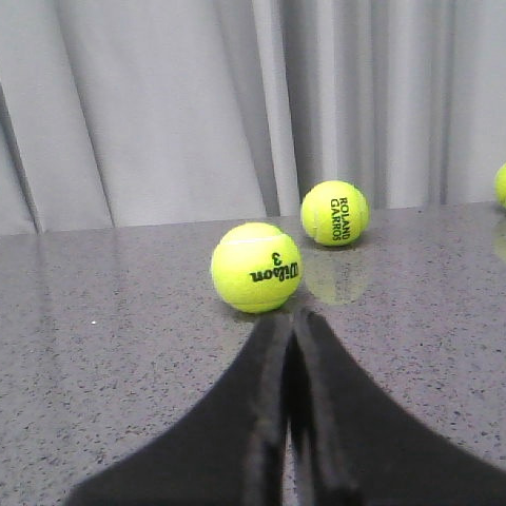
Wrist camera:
- How far away from the viewer does the Wilson tennis ball at (x=257, y=268) sit?
- 14.2 inches
- check: width of the Wilson tennis ball at (x=257, y=268) < 1 inch?
- no
